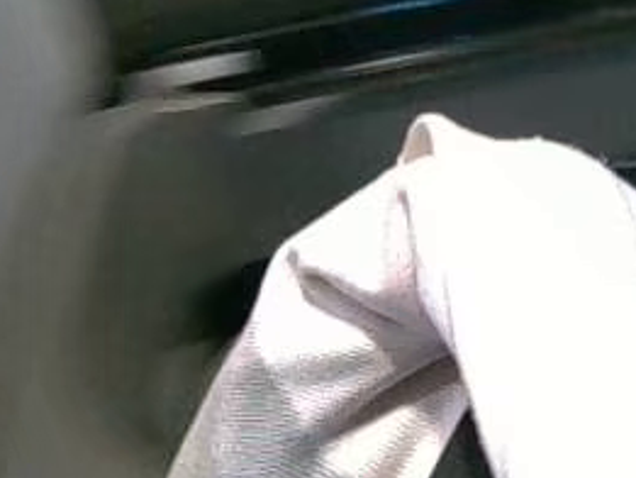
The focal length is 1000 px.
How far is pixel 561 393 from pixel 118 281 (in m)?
0.356

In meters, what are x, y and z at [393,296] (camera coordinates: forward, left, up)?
(0.095, -0.007, -0.005)

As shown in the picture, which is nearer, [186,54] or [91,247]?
[91,247]

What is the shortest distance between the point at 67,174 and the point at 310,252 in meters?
0.340

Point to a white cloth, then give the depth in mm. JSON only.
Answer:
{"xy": [500, 413], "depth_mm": 71}

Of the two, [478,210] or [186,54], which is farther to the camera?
[186,54]

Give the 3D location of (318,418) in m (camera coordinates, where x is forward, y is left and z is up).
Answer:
(0.103, 0.000, -0.018)

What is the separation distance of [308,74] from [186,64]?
0.058 m

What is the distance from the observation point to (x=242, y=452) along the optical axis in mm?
105

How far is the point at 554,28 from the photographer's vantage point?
1.550 feet

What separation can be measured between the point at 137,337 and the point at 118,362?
0.98 inches

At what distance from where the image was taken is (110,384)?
1.199 ft

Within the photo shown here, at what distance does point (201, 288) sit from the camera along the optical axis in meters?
0.473

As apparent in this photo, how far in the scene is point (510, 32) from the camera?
0.475 metres

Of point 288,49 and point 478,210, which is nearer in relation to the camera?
point 478,210

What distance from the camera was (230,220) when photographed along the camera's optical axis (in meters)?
0.482

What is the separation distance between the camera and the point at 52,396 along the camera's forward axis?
12.99 inches

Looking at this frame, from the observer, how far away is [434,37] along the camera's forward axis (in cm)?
47.7
